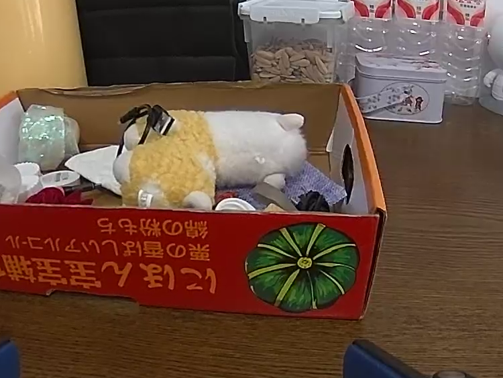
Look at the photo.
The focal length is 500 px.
If a finger tracing straight across the picture must touch the plush toy before the green pumpkin emblem, does it start from the right or left?
A) left B) right
A

If the green pumpkin emblem were moved slightly leftward in the frame, would it get farther from the plush toy in the image?
A) yes B) no
B

